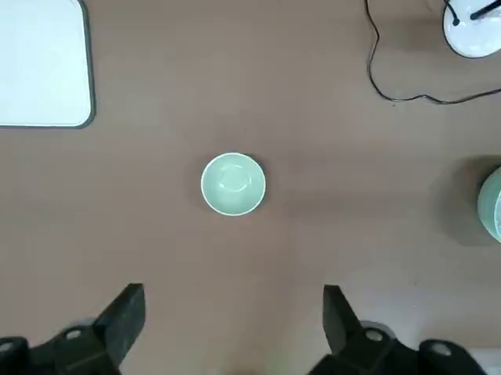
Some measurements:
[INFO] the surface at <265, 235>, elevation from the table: 0.0 cm
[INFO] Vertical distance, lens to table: 61.4 cm
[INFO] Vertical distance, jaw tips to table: 47.1 cm
